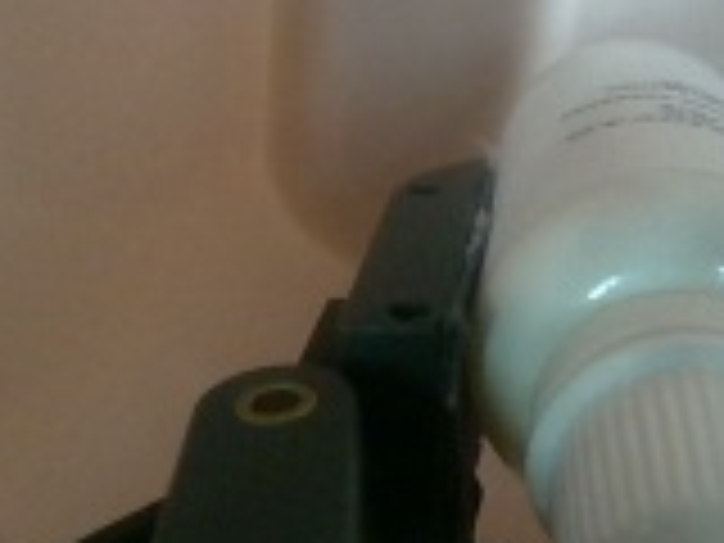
How far away does the spot at (703, 377) sit from the point where this was shot?
67 millimetres.
Could you estimate how far the spot at (459, 500) is from the camera?
81 millimetres.
which one is more distant the spot at (223, 11) or the spot at (377, 468)
The spot at (223, 11).
How far does the spot at (432, 228) lie from the point of view of this shot?
93 millimetres.
Less than 45 millimetres from the camera: is that where the spot at (721, 201) is? Return a boolean.
False
Tell me the distance between the camera and the spot at (441, 341).
76 millimetres.
